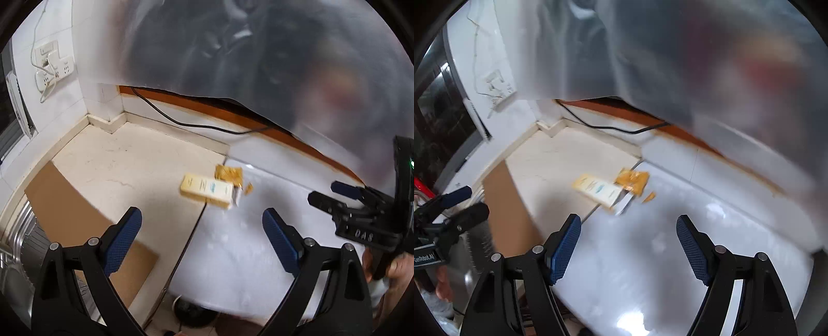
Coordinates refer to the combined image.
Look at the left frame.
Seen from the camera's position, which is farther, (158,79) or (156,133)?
(156,133)

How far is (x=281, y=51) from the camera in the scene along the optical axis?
0.216 meters

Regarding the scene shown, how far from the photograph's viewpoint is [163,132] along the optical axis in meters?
0.527

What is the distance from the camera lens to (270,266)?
0.946 ft

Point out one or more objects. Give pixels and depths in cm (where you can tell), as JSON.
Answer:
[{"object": "metal rack", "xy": [16, 246]}, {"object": "crumpled yellow wrapper", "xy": [229, 174], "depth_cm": 40.7}, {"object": "white tabletop", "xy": [246, 246], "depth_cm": 32.0}, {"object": "black cable", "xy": [194, 125]}, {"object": "small yellow scrap", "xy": [249, 188], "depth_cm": 42.1}, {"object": "blurred translucent plastic sheet", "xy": [259, 51], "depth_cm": 23.0}]

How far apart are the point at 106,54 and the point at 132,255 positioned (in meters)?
0.484

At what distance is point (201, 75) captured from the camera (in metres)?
0.284

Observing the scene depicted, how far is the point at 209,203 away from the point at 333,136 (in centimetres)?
34.0

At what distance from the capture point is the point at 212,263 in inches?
11.41

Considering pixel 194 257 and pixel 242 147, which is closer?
pixel 194 257

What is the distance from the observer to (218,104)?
0.396 meters

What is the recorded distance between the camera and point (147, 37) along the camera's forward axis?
243 millimetres

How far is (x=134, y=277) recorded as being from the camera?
0.242 meters

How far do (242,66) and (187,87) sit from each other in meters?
0.118

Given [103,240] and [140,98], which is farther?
[140,98]

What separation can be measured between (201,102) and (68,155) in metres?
0.496

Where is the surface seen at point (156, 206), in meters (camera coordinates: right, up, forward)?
(-0.111, -0.101, 0.361)

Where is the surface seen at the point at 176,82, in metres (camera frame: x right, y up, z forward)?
(-0.057, 0.168, 0.297)
